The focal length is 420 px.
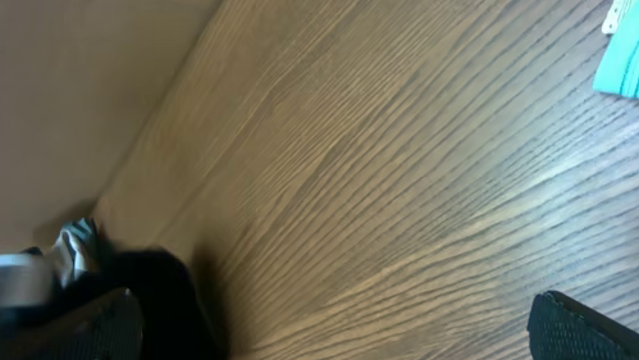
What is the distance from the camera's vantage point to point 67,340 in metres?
0.073

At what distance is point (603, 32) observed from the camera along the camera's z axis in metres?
0.238

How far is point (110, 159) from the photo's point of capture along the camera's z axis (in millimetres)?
697

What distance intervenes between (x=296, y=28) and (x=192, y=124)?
0.219 m

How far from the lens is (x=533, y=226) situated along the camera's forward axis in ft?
0.894

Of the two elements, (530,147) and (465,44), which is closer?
(530,147)

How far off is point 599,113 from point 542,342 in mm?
209

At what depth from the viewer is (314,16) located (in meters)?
0.401

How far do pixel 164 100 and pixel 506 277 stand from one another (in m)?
0.517

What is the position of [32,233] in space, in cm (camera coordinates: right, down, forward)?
(-53.8, 10.0, 79.9)

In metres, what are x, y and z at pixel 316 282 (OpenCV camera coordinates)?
(-0.002, 0.100, 0.412)

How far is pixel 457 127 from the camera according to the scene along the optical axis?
1.003 feet

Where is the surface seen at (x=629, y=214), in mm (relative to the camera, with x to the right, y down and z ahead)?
(181, 20, 235)

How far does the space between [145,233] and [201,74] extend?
0.281 metres

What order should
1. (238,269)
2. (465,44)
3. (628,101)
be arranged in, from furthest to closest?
(238,269) > (465,44) > (628,101)

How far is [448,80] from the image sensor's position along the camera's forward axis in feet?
1.010

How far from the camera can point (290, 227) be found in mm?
436

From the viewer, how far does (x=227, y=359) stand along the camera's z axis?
523 millimetres

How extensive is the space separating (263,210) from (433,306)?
0.705 feet

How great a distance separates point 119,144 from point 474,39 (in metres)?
0.576

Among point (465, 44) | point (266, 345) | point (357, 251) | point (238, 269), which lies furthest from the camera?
point (238, 269)

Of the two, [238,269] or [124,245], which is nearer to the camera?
[238,269]

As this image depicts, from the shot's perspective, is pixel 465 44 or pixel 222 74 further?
pixel 222 74
